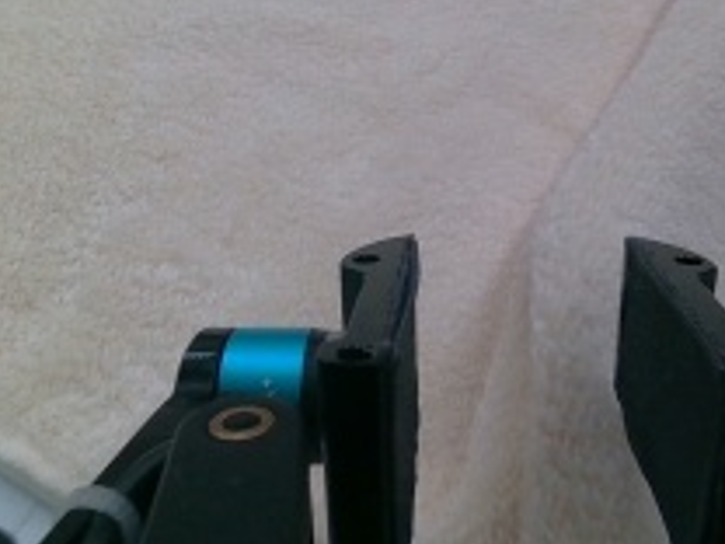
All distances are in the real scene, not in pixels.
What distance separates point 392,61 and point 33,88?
0.10 meters

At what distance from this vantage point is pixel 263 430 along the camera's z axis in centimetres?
7.1

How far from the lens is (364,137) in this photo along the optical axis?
0.20 metres

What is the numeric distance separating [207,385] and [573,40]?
175 millimetres

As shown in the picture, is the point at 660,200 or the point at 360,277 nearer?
the point at 360,277

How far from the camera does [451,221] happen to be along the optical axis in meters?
0.19

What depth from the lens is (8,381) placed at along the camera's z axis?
17.2 cm

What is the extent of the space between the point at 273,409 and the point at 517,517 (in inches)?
2.80

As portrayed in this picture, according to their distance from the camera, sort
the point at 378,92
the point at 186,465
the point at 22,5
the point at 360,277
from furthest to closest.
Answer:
the point at 22,5, the point at 378,92, the point at 360,277, the point at 186,465

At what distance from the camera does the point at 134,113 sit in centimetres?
21.3

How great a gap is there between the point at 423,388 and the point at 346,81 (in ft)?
0.31

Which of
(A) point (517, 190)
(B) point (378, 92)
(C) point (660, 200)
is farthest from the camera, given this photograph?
(B) point (378, 92)

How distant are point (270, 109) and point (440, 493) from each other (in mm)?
116

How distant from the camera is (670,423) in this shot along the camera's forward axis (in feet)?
0.28

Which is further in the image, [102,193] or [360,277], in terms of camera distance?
[102,193]

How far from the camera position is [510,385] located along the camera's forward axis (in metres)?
0.15

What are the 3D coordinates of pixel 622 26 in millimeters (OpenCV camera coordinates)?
(78, -74, 220)

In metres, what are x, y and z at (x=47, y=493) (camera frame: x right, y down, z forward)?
(-0.062, 0.044, 0.158)

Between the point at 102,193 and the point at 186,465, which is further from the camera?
the point at 102,193

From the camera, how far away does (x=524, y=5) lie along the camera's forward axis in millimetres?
227

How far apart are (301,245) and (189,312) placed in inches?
1.18

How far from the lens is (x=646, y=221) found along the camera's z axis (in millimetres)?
162

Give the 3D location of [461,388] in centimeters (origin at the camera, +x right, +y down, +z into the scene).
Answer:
(2.2, 2.5, 16.2)
